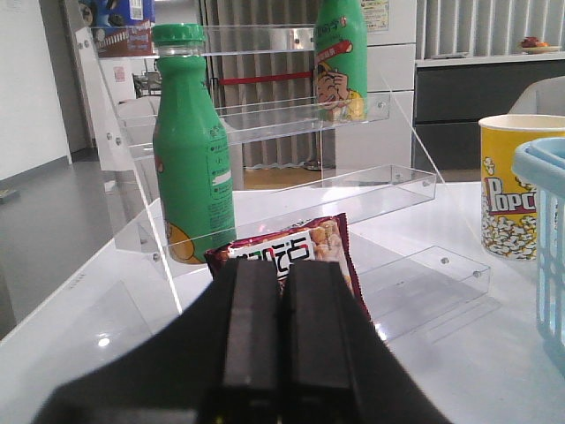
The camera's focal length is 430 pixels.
The estimated depth of pixel (342,291) from the camera is 100mm.
Between pixel (203,253) and pixel (335,39), the nearer to the camera turns out to be pixel (203,253).
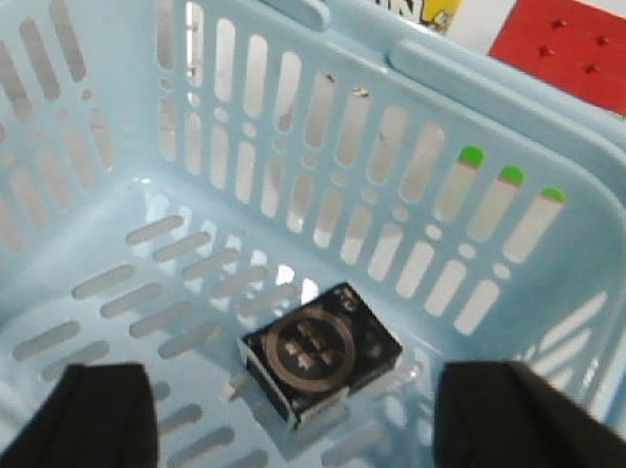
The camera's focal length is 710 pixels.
The estimated depth of pixel (28,10) from the camera is 318mm.
Between pixel (618,450) and pixel (273,216), the nearer to the camera turns out to be pixel (618,450).
